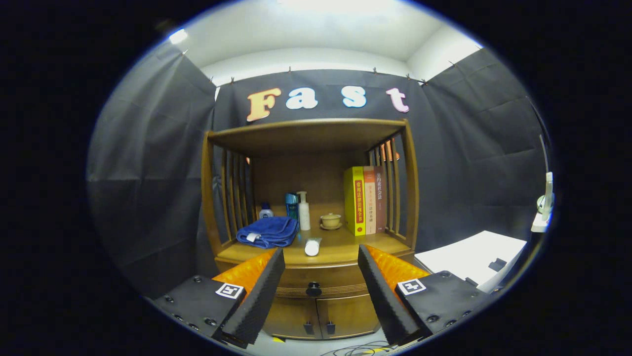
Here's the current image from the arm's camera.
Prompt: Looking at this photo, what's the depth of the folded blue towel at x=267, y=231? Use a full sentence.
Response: From where the picture was taken, the folded blue towel at x=267, y=231 is about 0.484 m away.

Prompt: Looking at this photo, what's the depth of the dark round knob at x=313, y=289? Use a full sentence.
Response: From where the picture was taken, the dark round knob at x=313, y=289 is about 0.333 m away.

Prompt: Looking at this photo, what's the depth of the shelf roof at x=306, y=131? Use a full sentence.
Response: From where the picture was taken, the shelf roof at x=306, y=131 is about 0.431 m away.

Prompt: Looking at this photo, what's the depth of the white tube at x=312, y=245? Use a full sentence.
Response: From where the picture was taken, the white tube at x=312, y=245 is about 0.409 m away.

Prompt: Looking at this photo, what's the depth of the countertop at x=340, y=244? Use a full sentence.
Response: From where the picture was taken, the countertop at x=340, y=244 is about 0.481 m away.

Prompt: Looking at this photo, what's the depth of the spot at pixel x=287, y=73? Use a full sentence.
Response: From where the picture was taken, the spot at pixel x=287, y=73 is about 1.124 m away.

